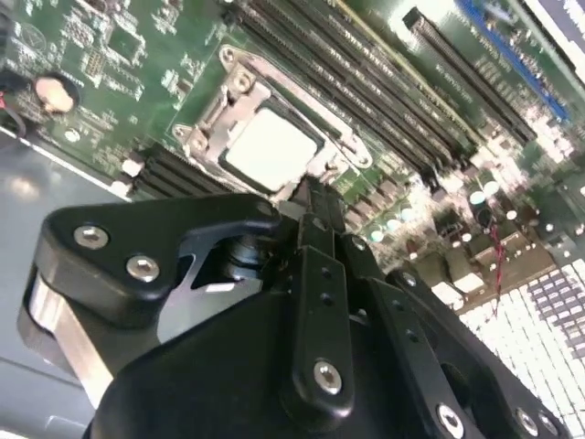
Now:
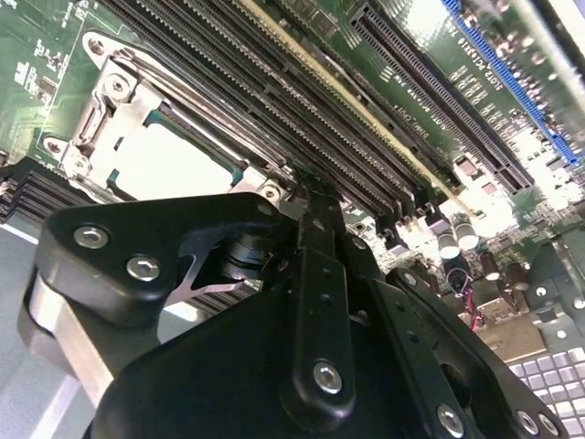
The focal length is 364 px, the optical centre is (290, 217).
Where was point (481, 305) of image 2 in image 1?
[503, 239]
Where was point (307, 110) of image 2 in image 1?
[374, 93]
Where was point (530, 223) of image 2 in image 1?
[537, 171]
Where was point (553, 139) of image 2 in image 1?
[549, 103]
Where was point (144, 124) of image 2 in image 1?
[256, 110]
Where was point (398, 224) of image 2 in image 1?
[439, 175]
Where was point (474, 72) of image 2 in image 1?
[491, 60]
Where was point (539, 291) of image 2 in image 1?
[548, 227]
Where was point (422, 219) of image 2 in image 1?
[458, 169]
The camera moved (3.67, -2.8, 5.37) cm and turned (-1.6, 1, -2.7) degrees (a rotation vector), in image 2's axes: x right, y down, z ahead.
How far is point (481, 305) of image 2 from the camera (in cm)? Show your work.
Same point in image 1: (503, 239)
Lens distortion: small
Corrected for the turn = (503, 239) rotated by (1.6, -1, 2.7) degrees = (493, 238)
Disparity in y = 238 − 305 = -67 px
Pixels from centre = 238 − 217 = 21 px
Depth = (focal length × move down − pixels from centre × move ahead) ÷ disparity = (364 × (-2.8) − 21 × 5.37) ÷ (-67) = (-1019.2 − 112.77) ÷ (-67) = -1131.97 ÷ (-67) = 16.9 cm
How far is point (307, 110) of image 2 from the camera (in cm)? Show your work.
Same point in image 1: (374, 93)
Lens distortion: small
Corrected for the turn = (374, 93) rotated by (1.6, -1, 2.7) degrees = (374, 86)
Disparity in x = 374 − 307 = 67 px
Pixels from centre = 374 − 290 = 84 px
Depth = (focal length × move right − pixels from centre × move ahead) ÷ disparity = (364 × 3.67 − 84 × 5.37) ÷ 67 = (1335.88 − 451.08) ÷ 67 = 884.8 ÷ 67 = 13.2 cm
